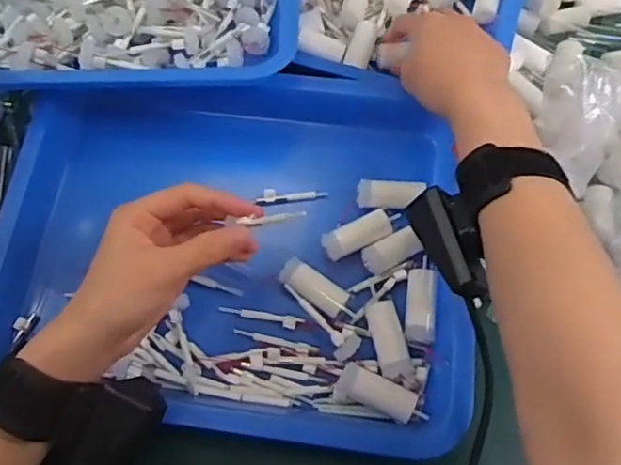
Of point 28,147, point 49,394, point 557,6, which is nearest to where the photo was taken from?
point 49,394

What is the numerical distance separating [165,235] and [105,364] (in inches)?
3.30

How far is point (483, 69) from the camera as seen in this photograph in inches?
14.88

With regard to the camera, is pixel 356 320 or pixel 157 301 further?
pixel 356 320

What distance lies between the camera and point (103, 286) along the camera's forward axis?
325 millimetres

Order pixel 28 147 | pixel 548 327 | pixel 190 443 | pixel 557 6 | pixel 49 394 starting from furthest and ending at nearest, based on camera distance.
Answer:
pixel 557 6 > pixel 28 147 > pixel 190 443 > pixel 49 394 > pixel 548 327

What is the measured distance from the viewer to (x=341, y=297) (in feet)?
1.379

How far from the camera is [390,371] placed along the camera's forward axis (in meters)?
0.396

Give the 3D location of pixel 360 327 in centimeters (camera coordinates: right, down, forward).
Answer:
(3.4, 6.5, 42.0)

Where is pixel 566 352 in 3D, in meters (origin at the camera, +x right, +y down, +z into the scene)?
(0.114, 0.054, 0.279)

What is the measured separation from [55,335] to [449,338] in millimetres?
243

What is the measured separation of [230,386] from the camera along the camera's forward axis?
0.397 metres

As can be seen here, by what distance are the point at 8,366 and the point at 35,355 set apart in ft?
0.058

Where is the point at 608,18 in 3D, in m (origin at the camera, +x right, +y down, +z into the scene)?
(0.272, -0.197, 0.570)

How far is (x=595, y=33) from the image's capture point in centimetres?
56.1

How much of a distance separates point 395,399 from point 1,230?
11.49 inches

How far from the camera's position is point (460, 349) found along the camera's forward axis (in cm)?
39.2

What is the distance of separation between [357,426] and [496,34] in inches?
13.78

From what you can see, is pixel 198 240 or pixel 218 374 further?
pixel 218 374

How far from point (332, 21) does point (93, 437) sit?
14.73 inches

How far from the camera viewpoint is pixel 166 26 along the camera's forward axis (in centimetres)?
46.2

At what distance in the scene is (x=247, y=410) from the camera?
0.389 meters

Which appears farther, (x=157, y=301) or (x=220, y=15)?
(x=220, y=15)
